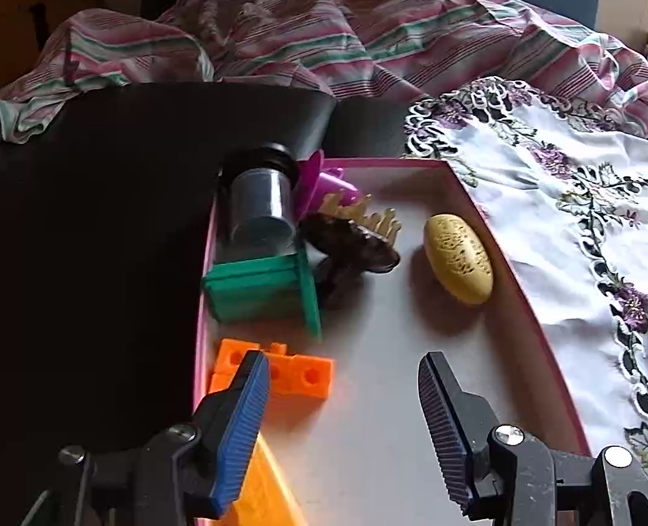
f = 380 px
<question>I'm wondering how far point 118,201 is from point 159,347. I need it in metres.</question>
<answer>Approximately 0.164 m.</answer>
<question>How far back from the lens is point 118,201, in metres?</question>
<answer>About 0.311 m.</answer>
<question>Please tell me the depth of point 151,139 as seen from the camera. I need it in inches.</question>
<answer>15.1 in from the camera.</answer>
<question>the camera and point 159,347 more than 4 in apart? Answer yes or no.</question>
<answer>Yes</answer>
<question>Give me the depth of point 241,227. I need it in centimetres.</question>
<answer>That's 23.7 cm.</answer>
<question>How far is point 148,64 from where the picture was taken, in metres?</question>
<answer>I'd estimate 0.537 m.</answer>
